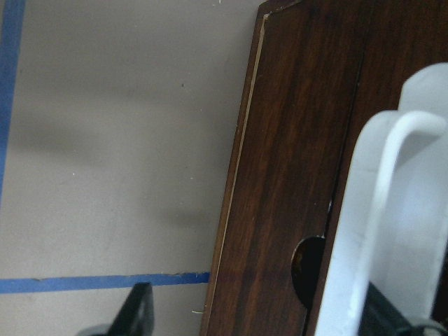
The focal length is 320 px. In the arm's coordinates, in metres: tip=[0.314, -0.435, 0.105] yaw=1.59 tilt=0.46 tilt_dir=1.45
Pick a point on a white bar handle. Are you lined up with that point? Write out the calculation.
White bar handle: pixel (392, 210)
Going straight down, the gripper lands at: (179, 223)
Gap right in the image ≈ 0.038 m
Gap up in the image ≈ 0.046 m
Image right, in the arm's axes = (cos(yaw), sin(yaw)) = (cos(1.59), sin(1.59)) = (-0.019, 1.000)
Image up, in the arm's axes = (-sin(yaw), cos(yaw)) = (-1.000, -0.019)
Move = gap right * image right + gap up * image up = 0.038 * (-0.019, 1.000) + 0.046 * (-1.000, -0.019) = (-0.047, 0.037) m
New position = tip + move = (0.314, -0.435) + (-0.047, 0.037) = (0.267, -0.398) m
Distance to move = sqrt((-0.047)^2 + 0.037^2) = 0.060 m
Lined up (within 0.02 m)? 0.060 >= 0.02, so no
